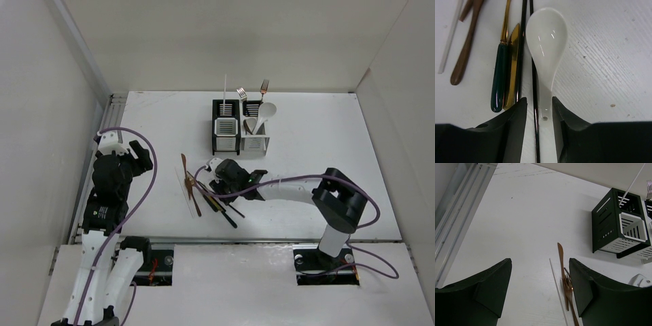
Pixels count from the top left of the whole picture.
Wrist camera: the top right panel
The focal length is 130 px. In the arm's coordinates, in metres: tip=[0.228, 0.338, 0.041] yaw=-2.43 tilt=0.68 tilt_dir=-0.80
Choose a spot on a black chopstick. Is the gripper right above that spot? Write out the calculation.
Black chopstick: at (534, 102)
Spot straight below the gripper: (540, 95)
Error right in the picture ≈ -0.007 m
Error up in the picture ≈ -0.008 m
Picture right, in the arm's axes = (cos(yaw), sin(yaw)) = (cos(-2.43), sin(-2.43)) = (-0.757, -0.653)
Picture up, in the arm's axes = (-sin(yaw), cos(yaw)) = (0.653, -0.757)
Move = error right × picture right + error up × picture up = -0.007 × (-0.757, -0.653) + (-0.008) × (0.653, -0.757) = (0.000, 0.011) m
Goal = tip + move = (0.228, 0.338) + (0.000, 0.011) = (0.228, 0.349) m
Distance to move = √(0.000² + 0.011²) = 0.011 m
Lined up (within 0.02 m)? 0.011 < 0.02, so yes
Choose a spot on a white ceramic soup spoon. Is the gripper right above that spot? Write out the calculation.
White ceramic soup spoon: at (545, 40)
Spot straight below the gripper: (540, 95)
Error right in the picture ≈ 0.007 m
Error up in the picture ≈ 0.064 m
Picture right, in the arm's axes = (cos(yaw), sin(yaw)) = (cos(-2.43), sin(-2.43)) = (-0.757, -0.653)
Picture up, in the arm's axes = (-sin(yaw), cos(yaw)) = (0.653, -0.757)
Move = error right × picture right + error up × picture up = 0.007 × (-0.757, -0.653) + 0.064 × (0.653, -0.757) = (0.036, -0.053) m
Goal = tip + move = (0.228, 0.338) + (0.036, -0.053) = (0.264, 0.285) m
Distance to move = √(0.036² + (-0.053)²) = 0.064 m
Lined up (within 0.02 m)? 0.064 ≥ 0.02, so no
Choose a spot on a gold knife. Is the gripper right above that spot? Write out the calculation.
Gold knife: at (512, 68)
Spot straight below the gripper: (540, 95)
Error right in the picture ≈ -0.032 m
Error up in the picture ≈ 0.034 m
Picture right, in the arm's axes = (cos(yaw), sin(yaw)) = (cos(-2.43), sin(-2.43)) = (-0.757, -0.653)
Picture up, in the arm's axes = (-sin(yaw), cos(yaw)) = (0.653, -0.757)
Move = error right × picture right + error up × picture up = -0.032 × (-0.757, -0.653) + 0.034 × (0.653, -0.757) = (0.046, -0.005) m
Goal = tip + move = (0.228, 0.338) + (0.046, -0.005) = (0.274, 0.333) m
Distance to move = √(0.046² + (-0.005)²) = 0.046 m
Lined up (within 0.02 m)? 0.046 ≥ 0.02, so no
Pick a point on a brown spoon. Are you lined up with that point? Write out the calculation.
Brown spoon: at (465, 51)
Spot straight below the gripper: (540, 95)
Error right in the picture ≈ -0.086 m
Error up in the picture ≈ 0.055 m
Picture right, in the arm's axes = (cos(yaw), sin(yaw)) = (cos(-2.43), sin(-2.43)) = (-0.757, -0.653)
Picture up, in the arm's axes = (-sin(yaw), cos(yaw)) = (0.653, -0.757)
Move = error right × picture right + error up × picture up = -0.086 × (-0.757, -0.653) + 0.055 × (0.653, -0.757) = (0.101, 0.015) m
Goal = tip + move = (0.228, 0.338) + (0.101, 0.015) = (0.329, 0.353) m
Distance to move = √(0.101² + 0.015²) = 0.102 m
Lined up (within 0.02 m)? 0.102 ≥ 0.02, so no
